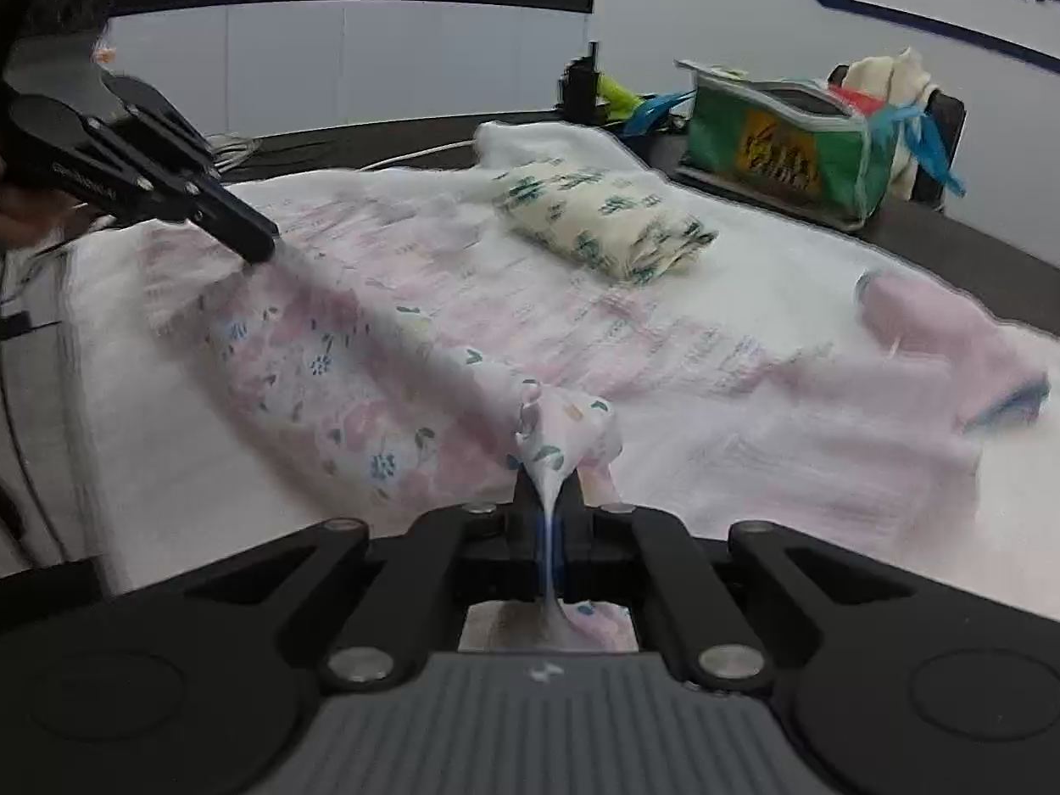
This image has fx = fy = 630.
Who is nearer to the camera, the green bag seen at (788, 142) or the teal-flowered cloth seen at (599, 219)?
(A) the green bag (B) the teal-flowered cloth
B
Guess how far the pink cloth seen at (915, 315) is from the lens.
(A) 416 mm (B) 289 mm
A
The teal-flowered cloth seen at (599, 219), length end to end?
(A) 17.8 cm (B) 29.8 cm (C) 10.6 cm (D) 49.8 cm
A
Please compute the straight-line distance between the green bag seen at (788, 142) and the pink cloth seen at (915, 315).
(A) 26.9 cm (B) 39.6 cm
B
